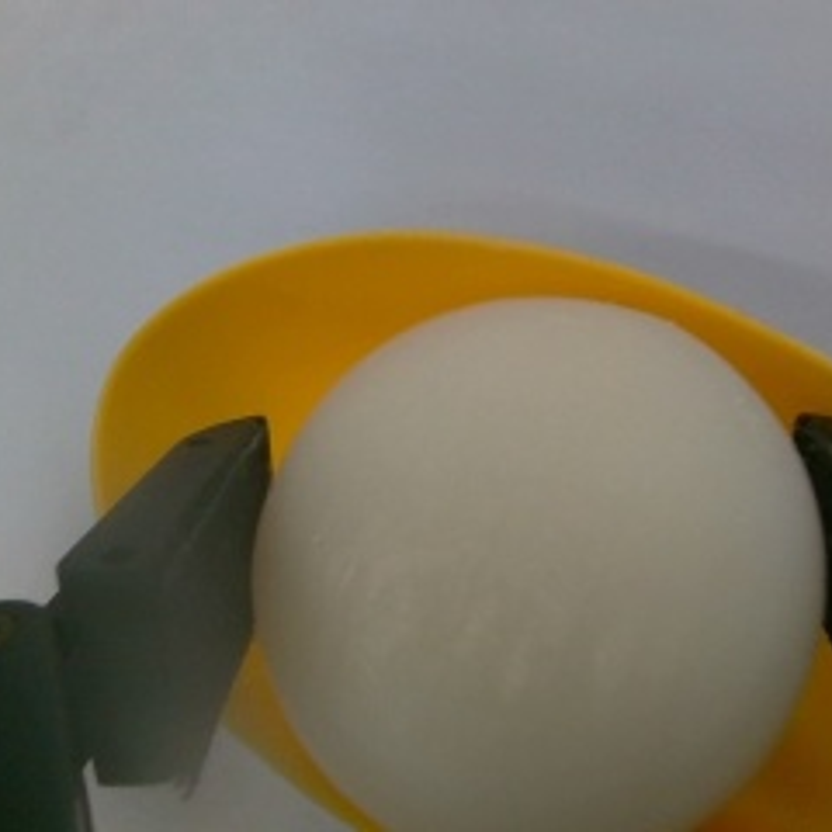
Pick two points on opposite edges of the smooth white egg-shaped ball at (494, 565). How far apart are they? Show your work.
Actual span ~ 5.9 cm
Opposite edges: (258, 565), (819, 565)
Span in pixels = 819 - 258 = 561 px
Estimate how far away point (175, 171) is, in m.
0.187
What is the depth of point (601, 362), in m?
0.079
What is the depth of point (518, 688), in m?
0.069
